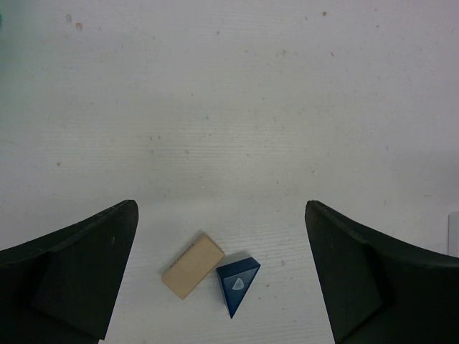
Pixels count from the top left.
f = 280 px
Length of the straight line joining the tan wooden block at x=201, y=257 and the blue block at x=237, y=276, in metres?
Roughly 0.038 metres.
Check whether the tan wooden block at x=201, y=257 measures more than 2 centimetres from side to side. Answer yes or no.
Yes.
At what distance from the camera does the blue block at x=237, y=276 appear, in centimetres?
Roughly 26.3 centimetres.
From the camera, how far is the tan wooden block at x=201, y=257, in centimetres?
Roughly 27.1 centimetres.
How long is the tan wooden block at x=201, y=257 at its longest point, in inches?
Roughly 2.3 inches.
